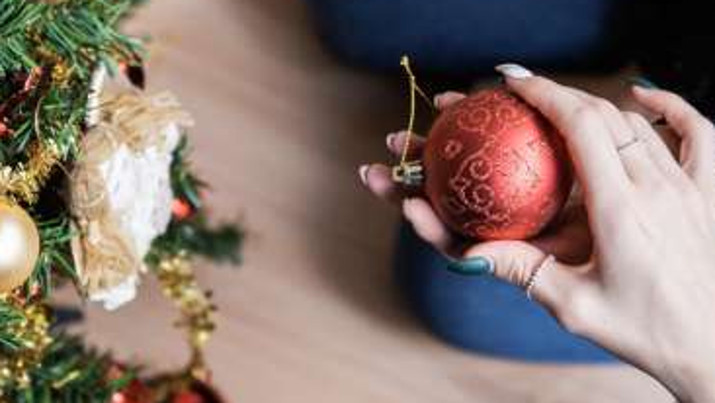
**Question:** Where along the depth axis is the cream bow ornament seen at 124,190, counting from the camera? (Unit: inches) Return JSON.
**Answer:** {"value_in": 39.5}

**Question:** The cream bow ornament seen at 124,190 length? (Unit: inches) Return JSON.
**Answer:** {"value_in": 4.3}

